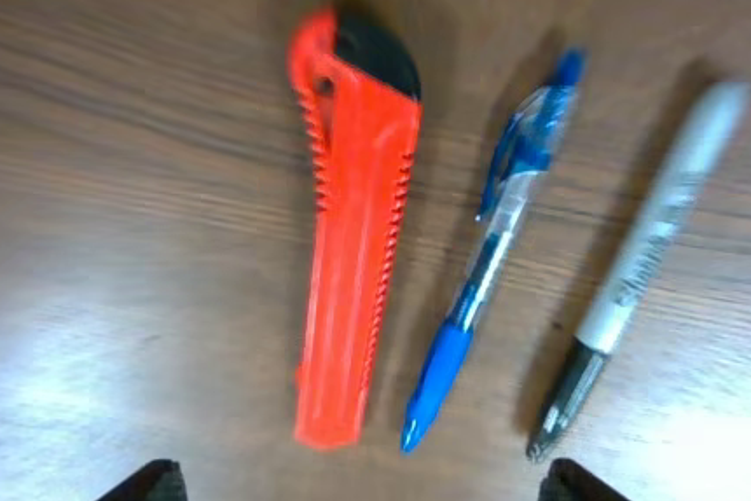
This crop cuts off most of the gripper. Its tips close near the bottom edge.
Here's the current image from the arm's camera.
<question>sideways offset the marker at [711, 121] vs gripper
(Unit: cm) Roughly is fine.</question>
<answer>right: 10 cm</answer>
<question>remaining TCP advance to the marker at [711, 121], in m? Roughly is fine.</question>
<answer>roughly 0.09 m</answer>
